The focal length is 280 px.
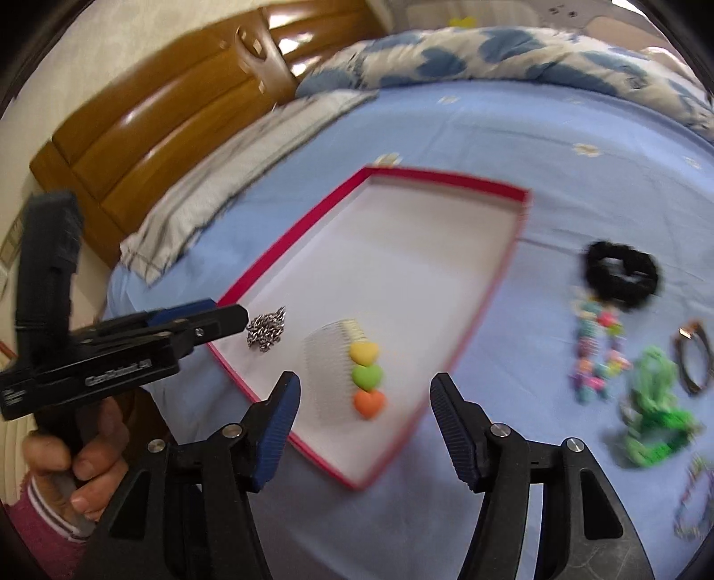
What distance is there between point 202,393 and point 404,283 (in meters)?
0.21

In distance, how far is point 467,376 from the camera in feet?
0.54

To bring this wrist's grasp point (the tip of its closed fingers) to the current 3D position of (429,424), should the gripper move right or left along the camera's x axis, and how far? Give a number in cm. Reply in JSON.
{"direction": "right", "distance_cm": 3.9}

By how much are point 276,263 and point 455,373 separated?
20.9 cm

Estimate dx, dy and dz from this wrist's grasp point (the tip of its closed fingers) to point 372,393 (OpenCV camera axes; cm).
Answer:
(0.5, 1.9, 3.8)

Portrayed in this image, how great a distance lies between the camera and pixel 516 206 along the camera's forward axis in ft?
0.77

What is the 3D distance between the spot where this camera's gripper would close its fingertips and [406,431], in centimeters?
5.4

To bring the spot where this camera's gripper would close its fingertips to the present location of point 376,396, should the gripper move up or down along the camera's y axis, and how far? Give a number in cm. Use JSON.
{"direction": "down", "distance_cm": 2.0}

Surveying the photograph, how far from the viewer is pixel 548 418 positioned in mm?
130

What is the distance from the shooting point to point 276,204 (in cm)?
39.9

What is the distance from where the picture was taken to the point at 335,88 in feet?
2.26

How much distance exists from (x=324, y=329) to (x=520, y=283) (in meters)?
0.16

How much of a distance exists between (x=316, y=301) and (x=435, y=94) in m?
0.64

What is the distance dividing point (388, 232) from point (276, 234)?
157 mm

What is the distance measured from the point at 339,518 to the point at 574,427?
155mm

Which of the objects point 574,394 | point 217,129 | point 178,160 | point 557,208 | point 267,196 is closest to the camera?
point 574,394

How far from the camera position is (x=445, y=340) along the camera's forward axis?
0.18m

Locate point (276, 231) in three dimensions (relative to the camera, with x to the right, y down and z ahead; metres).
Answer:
(-0.116, -0.099, 0.345)

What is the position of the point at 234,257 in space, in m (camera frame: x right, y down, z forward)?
(-0.177, -0.067, 0.344)

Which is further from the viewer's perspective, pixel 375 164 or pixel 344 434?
pixel 375 164

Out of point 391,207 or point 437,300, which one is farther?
point 391,207

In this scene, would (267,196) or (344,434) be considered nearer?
(344,434)

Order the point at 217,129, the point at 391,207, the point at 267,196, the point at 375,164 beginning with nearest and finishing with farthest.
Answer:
the point at 391,207 → the point at 375,164 → the point at 267,196 → the point at 217,129

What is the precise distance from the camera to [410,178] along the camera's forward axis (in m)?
0.30

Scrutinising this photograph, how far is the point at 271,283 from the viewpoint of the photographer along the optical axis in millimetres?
278

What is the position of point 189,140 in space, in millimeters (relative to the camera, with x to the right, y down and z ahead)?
(-562, -536, 637)

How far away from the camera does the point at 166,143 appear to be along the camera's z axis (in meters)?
0.58
